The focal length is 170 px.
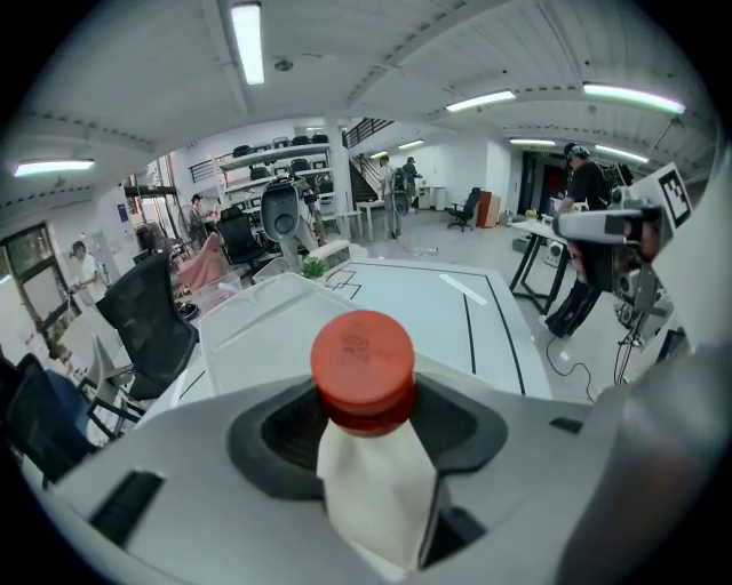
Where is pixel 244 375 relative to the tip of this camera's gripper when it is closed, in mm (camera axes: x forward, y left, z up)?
(43, 142, -40)

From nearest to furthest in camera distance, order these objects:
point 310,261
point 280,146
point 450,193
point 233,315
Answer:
1. point 233,315
2. point 310,261
3. point 280,146
4. point 450,193

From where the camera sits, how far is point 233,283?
1.799 metres

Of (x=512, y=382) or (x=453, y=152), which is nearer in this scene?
(x=512, y=382)

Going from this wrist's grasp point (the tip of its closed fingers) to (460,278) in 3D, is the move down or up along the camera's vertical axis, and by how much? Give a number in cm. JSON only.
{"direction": "up", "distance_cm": 8.6}

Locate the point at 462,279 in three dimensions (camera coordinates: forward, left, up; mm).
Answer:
(426, -254, 29)

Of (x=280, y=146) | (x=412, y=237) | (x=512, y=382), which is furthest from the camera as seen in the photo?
(x=412, y=237)

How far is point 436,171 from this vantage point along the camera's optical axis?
4.636 m

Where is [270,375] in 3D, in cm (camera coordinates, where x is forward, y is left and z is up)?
(15.8, 10.3, -9.0)

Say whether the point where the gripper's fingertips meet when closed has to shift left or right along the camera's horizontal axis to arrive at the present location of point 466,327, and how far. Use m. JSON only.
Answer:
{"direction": "right", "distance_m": 0.172}

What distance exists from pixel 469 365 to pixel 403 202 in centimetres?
309.5

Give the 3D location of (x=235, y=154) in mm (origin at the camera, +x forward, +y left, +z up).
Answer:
(1860, 2059, 2115)

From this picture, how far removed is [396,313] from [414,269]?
0.207 metres

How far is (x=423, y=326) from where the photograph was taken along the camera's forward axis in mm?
302

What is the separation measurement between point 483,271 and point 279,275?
0.533m

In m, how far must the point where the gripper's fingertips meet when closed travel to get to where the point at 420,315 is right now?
0.237

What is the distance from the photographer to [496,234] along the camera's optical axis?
11.596 ft

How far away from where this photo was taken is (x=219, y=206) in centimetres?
211.1

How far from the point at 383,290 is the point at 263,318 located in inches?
10.66

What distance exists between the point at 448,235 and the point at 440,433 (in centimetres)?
410.8

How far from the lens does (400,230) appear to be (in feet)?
10.660

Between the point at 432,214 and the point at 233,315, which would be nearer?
the point at 233,315

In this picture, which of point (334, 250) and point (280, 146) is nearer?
point (334, 250)

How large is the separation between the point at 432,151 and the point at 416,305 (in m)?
6.306

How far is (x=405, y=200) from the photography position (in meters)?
2.789

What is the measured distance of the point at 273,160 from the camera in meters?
2.376

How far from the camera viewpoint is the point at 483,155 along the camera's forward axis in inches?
129.55
